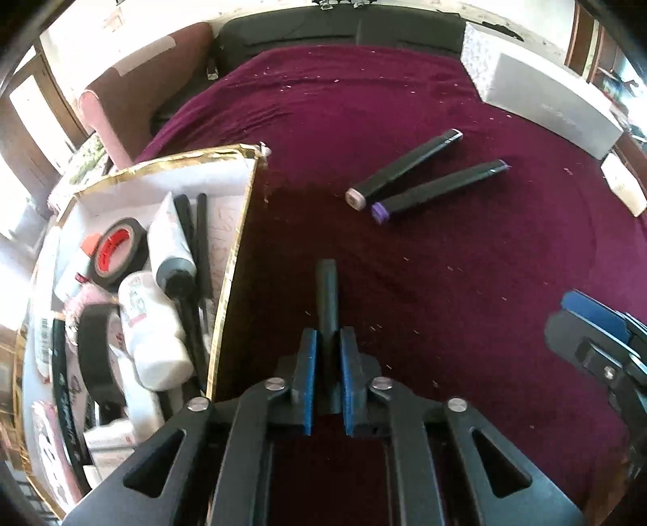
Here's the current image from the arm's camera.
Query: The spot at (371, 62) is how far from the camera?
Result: I'd say 12.0 inches.
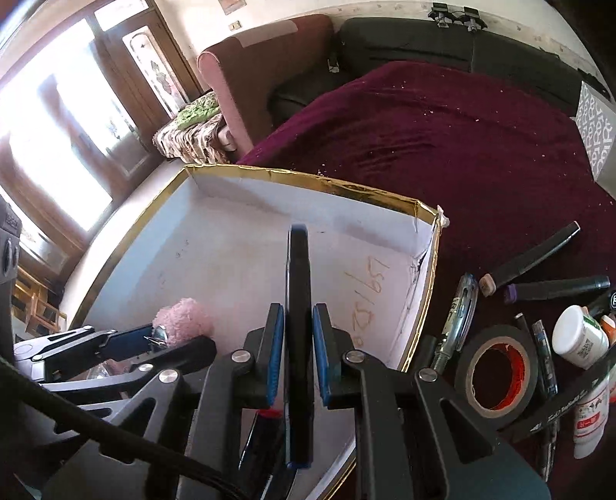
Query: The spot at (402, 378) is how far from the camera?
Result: I'd say 2.7 inches.
